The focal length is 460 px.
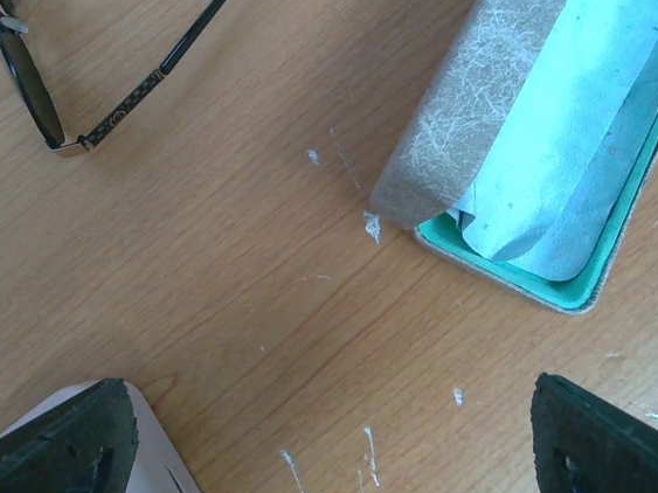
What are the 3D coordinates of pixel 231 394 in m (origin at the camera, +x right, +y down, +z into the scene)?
(-0.038, 0.058, 0.179)

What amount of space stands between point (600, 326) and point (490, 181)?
2.55 inches

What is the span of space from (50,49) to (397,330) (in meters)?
0.212

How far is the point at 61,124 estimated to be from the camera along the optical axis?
0.689 ft

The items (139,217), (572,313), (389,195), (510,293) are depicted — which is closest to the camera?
(389,195)

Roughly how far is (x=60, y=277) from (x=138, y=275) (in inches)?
1.47

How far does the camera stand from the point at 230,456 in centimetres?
17.5

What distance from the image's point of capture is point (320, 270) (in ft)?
0.596

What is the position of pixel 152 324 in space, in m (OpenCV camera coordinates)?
(-0.073, 0.032, 0.188)

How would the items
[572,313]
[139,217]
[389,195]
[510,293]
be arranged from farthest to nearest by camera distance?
[139,217]
[510,293]
[572,313]
[389,195]

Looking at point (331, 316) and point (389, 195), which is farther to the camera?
point (331, 316)

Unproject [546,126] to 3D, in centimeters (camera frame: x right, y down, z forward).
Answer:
(8.3, -4.6, 17.4)

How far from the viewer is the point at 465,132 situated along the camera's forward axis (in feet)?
0.322

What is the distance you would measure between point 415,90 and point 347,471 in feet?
0.496

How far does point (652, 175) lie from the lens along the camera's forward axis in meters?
0.170

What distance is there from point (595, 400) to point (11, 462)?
9.0 centimetres

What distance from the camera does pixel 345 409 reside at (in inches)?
6.76

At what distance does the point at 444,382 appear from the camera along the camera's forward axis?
16.8 cm

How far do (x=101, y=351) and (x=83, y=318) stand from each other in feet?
0.054

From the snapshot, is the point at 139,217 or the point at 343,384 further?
the point at 139,217

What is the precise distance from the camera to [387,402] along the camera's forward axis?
6.69 inches

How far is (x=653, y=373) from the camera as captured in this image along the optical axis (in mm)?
159

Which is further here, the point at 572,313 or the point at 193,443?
the point at 193,443
